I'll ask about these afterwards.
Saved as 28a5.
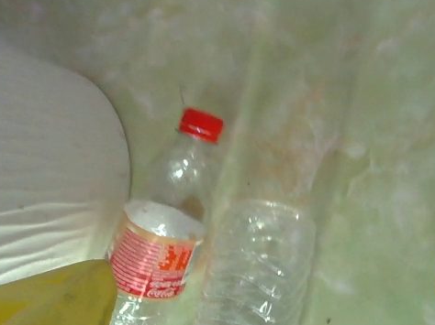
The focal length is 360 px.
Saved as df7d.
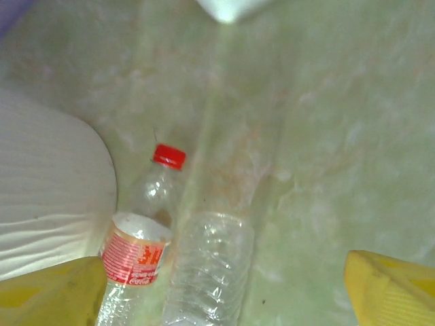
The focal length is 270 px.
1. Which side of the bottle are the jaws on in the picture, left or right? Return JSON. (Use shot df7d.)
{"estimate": "right"}
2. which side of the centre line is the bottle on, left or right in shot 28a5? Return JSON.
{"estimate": "left"}
